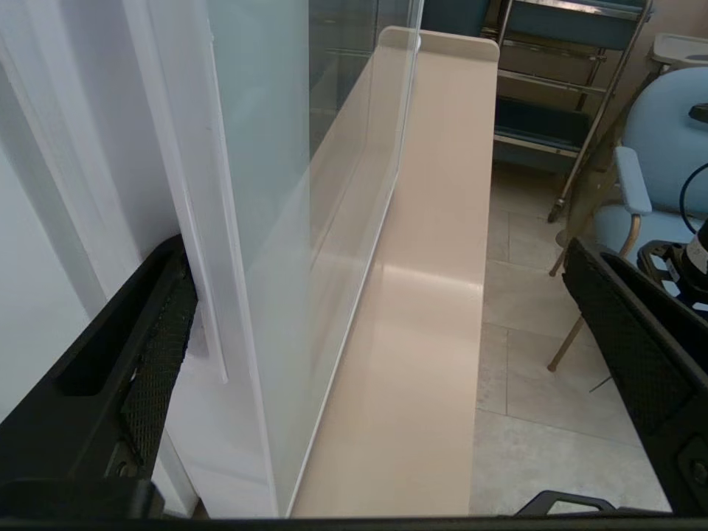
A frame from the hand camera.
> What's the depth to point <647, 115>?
The depth is 131.3 cm.
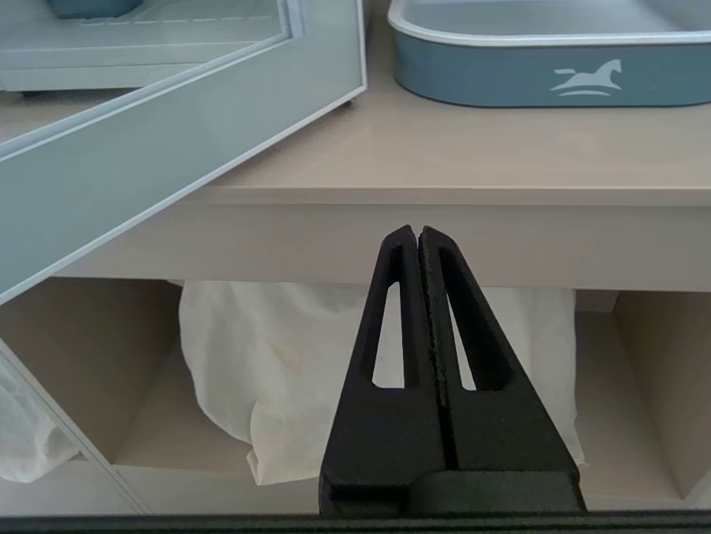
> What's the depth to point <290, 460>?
The depth is 68.1 cm.
